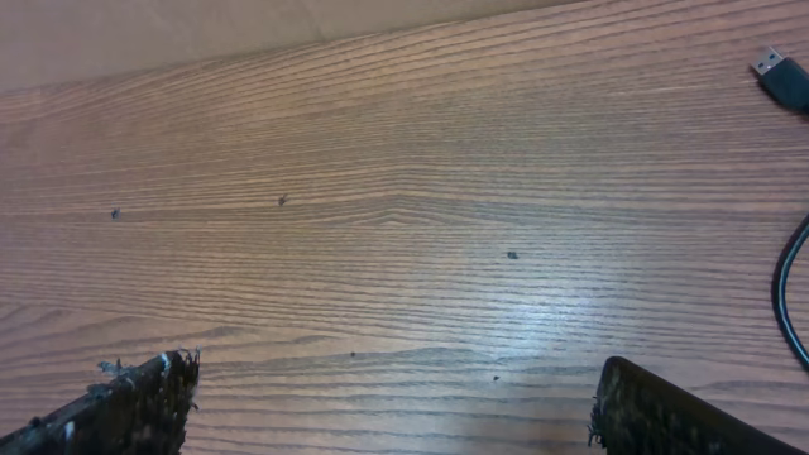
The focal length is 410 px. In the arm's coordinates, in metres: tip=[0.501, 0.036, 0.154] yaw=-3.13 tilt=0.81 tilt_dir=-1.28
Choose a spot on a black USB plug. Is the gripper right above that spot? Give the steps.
Black USB plug: pixel (783, 73)
Where the gripper would land: (477, 375)
Offset right in the image ≈ 0.188 m
Offset up in the image ≈ 0.167 m
Image right, in the arm's axes = (cos(yaw), sin(yaw)) = (cos(-3.13), sin(-3.13)) = (-1.000, -0.012)
Image up, in the arm's axes = (-sin(yaw), cos(yaw)) = (0.012, -1.000)
Move = offset right × image right + offset up × image up = 0.188 × (-1.000, -0.012) + 0.167 × (0.012, -1.000) = (-0.186, -0.169) m
Target = tip + move = (0.501, 0.036) + (-0.186, -0.169) = (0.315, -0.133) m
Length of the move = √((-0.186)² + (-0.169)²) = 0.251 m
Lined up (within 0.02 m)? 0.251 ≥ 0.02, so no
